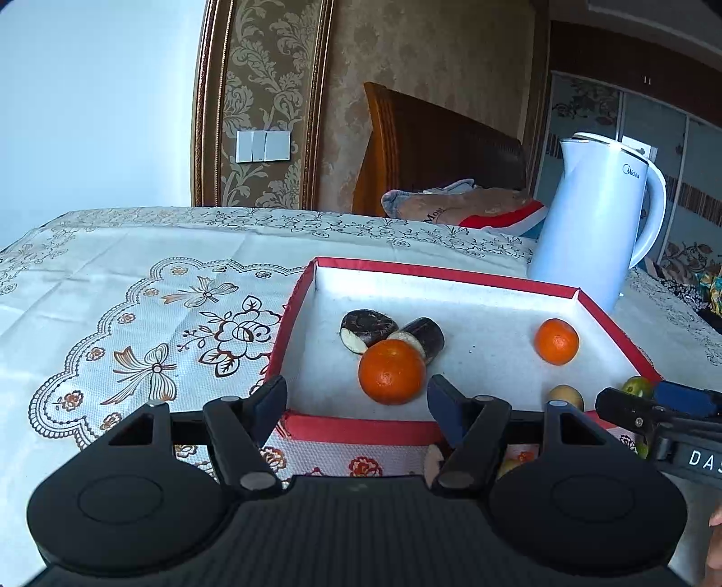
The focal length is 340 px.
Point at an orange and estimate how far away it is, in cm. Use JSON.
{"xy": [392, 371], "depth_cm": 20.3}
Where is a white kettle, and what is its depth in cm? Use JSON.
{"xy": [587, 247], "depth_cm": 35.9}
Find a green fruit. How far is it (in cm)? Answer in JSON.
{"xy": [637, 386], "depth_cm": 20.2}
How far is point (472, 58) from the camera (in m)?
1.471
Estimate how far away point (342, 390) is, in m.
0.222
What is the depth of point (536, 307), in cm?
35.0
